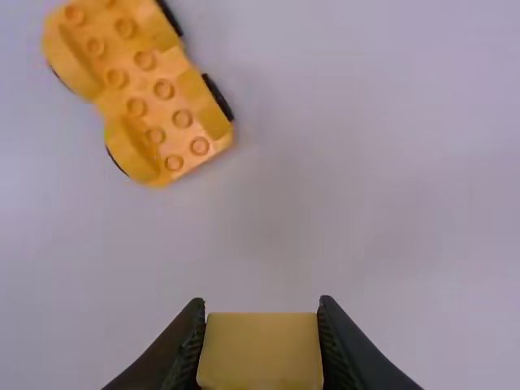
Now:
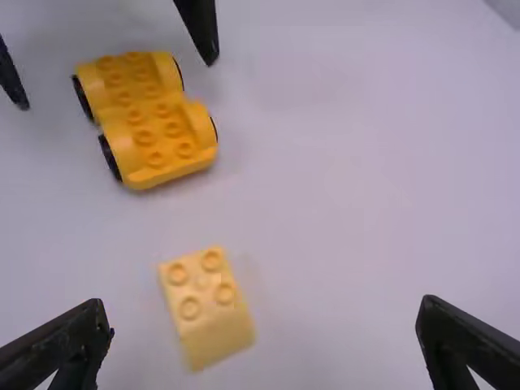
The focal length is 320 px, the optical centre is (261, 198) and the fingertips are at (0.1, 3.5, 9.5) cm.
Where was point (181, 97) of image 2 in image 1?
[181, 59]
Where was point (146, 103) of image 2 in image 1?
[142, 81]
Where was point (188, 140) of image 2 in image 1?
[200, 133]
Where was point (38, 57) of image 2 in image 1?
out of view
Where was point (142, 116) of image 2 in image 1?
[142, 106]
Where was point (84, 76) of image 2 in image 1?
[57, 62]
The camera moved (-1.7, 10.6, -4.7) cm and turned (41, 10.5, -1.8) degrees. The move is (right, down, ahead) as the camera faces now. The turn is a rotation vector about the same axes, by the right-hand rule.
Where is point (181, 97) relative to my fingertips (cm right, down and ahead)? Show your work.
Same point in image 1: (181, 59)
Lens distortion: small
With the camera's turn undone = (181, 59) rotated by (-41, -10.5, 1.8) degrees = (119, 295)
Disparity in y = 295 − 97 = 198 px
Pixels from centre = 295 − 198 = 97 px
Depth = (focal length × move down − pixels from centre × move ahead) / disparity = (320 × 10.6 − 97 × (-4.7)) / 198 = (3392 − (-455.9)) / 198 = 3847.9 / 198 = 19.4 cm
Right of the camera = (x − centre x) × depth / focal length = (181 − 261) × 19.4 / 320 = -4.8 cm
Down from the camera = (y − centre y) × depth / focal length = (97 − 198) × 19.4 / 320 = -6.1 cm
Offset = (right, down, depth) − fingertips = (-4.8, -6.1, 19.4) − (0.1, 3.5, 9.5) = (-4.9, -9.6, 9.9) cm
Between the fingers? no
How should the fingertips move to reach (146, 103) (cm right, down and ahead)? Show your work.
Same point in image 1: (142, 81)
Lens distortion: small
With the camera's turn undone = (142, 81) rotated by (-41, -10.5, 1.8) degrees = (68, 316)
Disparity in y = 316 − 103 = 213 px
Pixels from centre = 316 − 198 = 118 px
Depth = (focal length × move down − pixels from centre × move ahead) / disparity = (320 × 10.6 − 118 × (-4.7)) / 213 = (3392 − (-554.6)) / 213 = 3946.6 / 213 = 18.5 cm
Right of the camera = (x − centre x) × depth / focal length = (146 − 261) × 18.5 / 320 = -6.6 cm
Down from the camera = (y − centre y) × depth / focal length = (103 − 198) × 18.5 / 320 = -5.5 cm
Offset = (right, down, depth) − fingertips = (-6.6, -5.5, 18.5) − (0.1, 3.5, 9.5) = (-6.7, -9.0, 9.0) cm
Between the fingers? no
